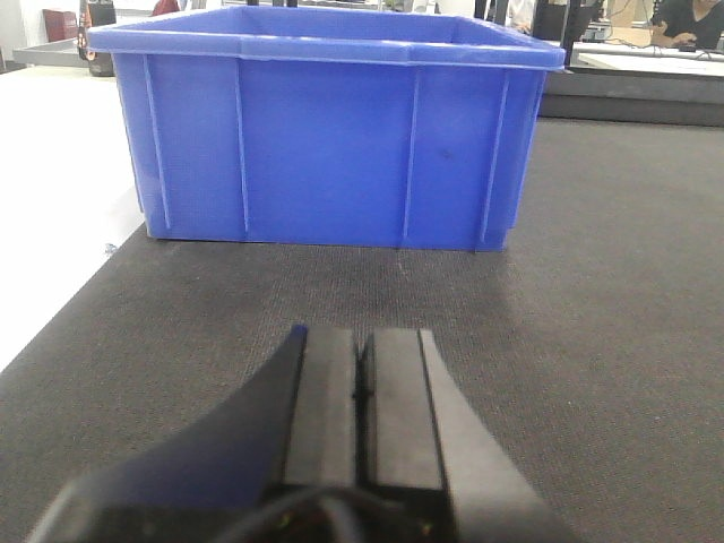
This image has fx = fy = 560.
**Question:** Is it the case that the spot at (550, 447) lies farther from the camera than the spot at (410, 382)? Return a boolean.
**Answer:** True

**Question:** More than 0.19 m between the camera and the spot at (298, 277)? Return a boolean.
**Answer:** True

**Question:** How far does the spot at (93, 496) lie from the point of view of this shot? No need to be exact. Tell me briefly.
**Answer:** I'd estimate 0.06 m.

**Question:** What's the distance to the spot at (389, 408) from the camera position? No need to be exact. Tell me briefly.
**Answer:** It's roughly 0.09 m from the lens.

**Question:** Measure how much further back the spot at (27, 53) is relative to the spot at (620, 460). No need to be exact. Tell me briefly.
**Answer:** Roughly 1.15 m.

**Question:** What is the direct line distance between the spot at (389, 408) and the spot at (93, 496)? No need to be exact. Tell me briefly.
**Answer:** 0.04 m

